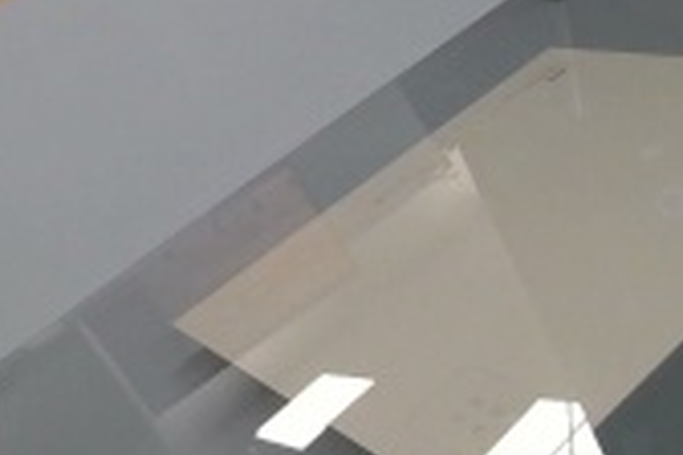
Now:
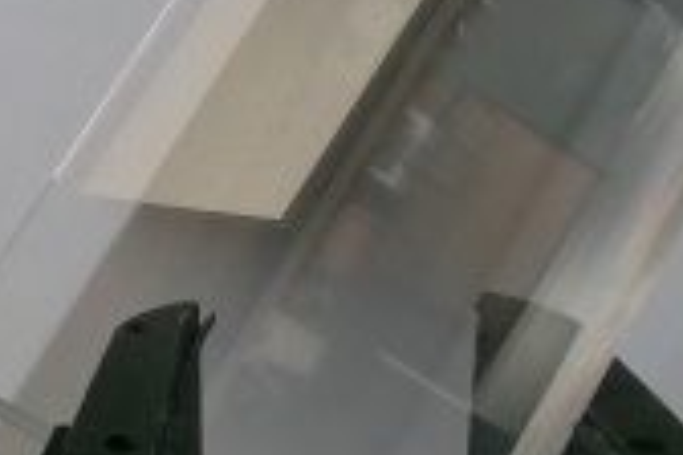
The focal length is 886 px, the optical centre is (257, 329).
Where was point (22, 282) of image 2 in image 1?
[59, 358]
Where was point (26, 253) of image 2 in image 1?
[69, 333]
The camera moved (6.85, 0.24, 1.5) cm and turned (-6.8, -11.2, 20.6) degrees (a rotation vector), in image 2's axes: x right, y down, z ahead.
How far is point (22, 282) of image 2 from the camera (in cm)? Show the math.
In image 1: (59, 358)
Lens distortion: small
With the camera's turn undone = (59, 358) rotated by (6.8, 11.2, -20.6) degrees = (236, 291)
Disparity in x = 236 − 22 = 214 px
Pixels from centre = 236 − 257 = -21 px
Depth = (focal length × move right − pixels from centre × move ahead) ÷ disparity = (886 × 6.85 − (-21) × 1.5) ÷ 214 = (6069.1 − (-31.5)) ÷ 214 = 6100.6 ÷ 214 = 28.5 cm
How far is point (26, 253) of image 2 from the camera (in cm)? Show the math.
In image 1: (69, 333)
Lens distortion: small
With the camera's turn undone = (69, 333) rotated by (6.8, 11.2, -20.6) degrees = (236, 265)
Disparity in x = 236 − 26 = 210 px
Pixels from centre = 236 − 257 = -21 px
Depth = (focal length × move right − pixels from centre × move ahead) ÷ disparity = (886 × 6.85 − (-21) × 1.5) ÷ 210 = (6069.1 − (-31.5)) ÷ 210 = 6100.6 ÷ 210 = 29.1 cm
